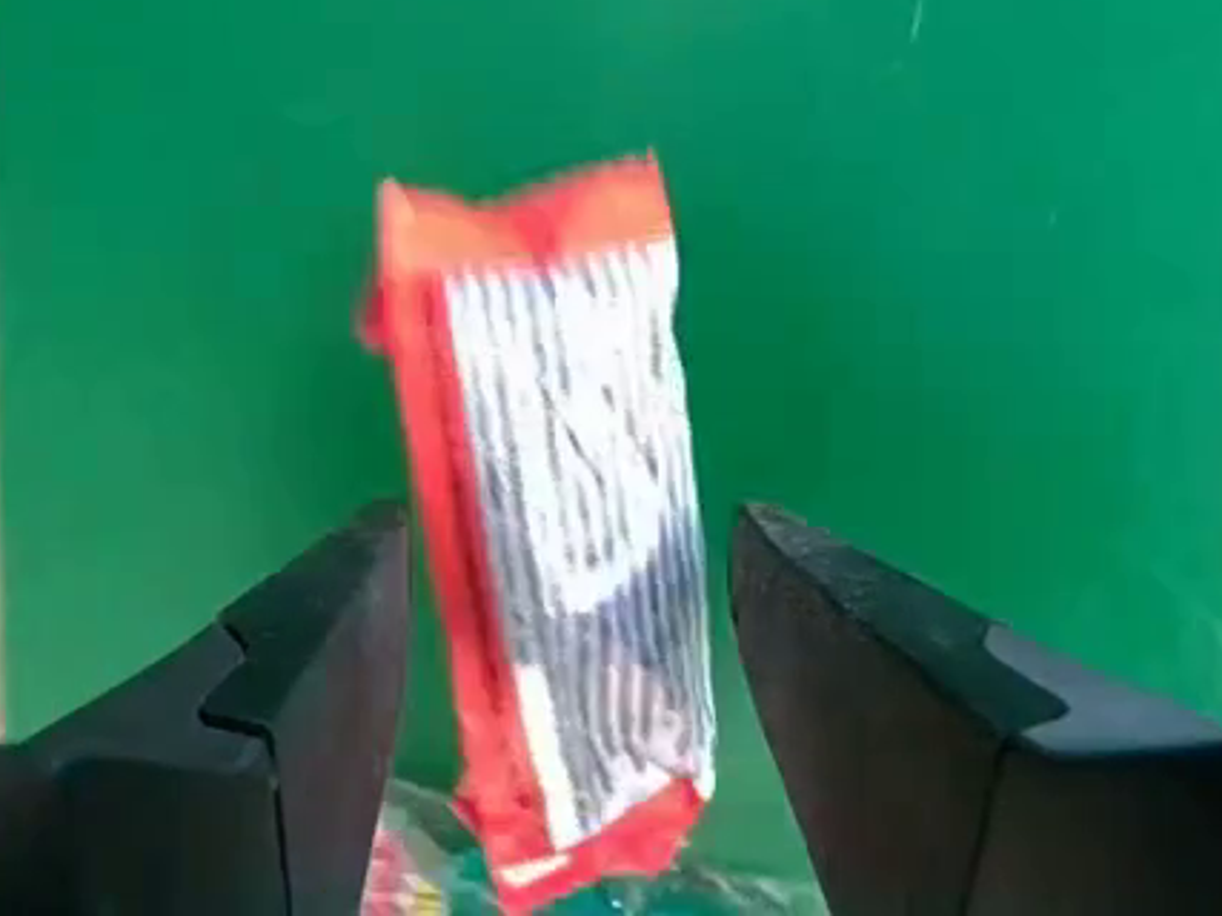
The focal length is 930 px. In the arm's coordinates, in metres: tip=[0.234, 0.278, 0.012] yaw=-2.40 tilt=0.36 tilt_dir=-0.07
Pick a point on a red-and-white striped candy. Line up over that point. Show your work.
Red-and-white striped candy: at (553, 559)
Going straight down, the gripper lands at: (595, 555)
Error right in the picture ~ -0.005 m
Error up in the picture ~ 0.000 m
Picture right, in the arm's axes = (cos(yaw), sin(yaw)) = (cos(-2.40), sin(-2.40)) = (-0.737, -0.675)
Picture up, in the arm's axes = (-sin(yaw), cos(yaw)) = (0.675, -0.737)
Move = error right * picture right + error up * picture up = -0.005 * (-0.737, -0.675) + 0.000 * (0.675, -0.737) = (0.004, 0.003) m
Target = tip + move = (0.234, 0.278) + (0.004, 0.003) = (0.238, 0.281) m
Length of the move = sqrt(0.004**2 + 0.003**2) = 0.005 m
Lined up already (within 0.02 m)? 0.005 < 0.02, so yes
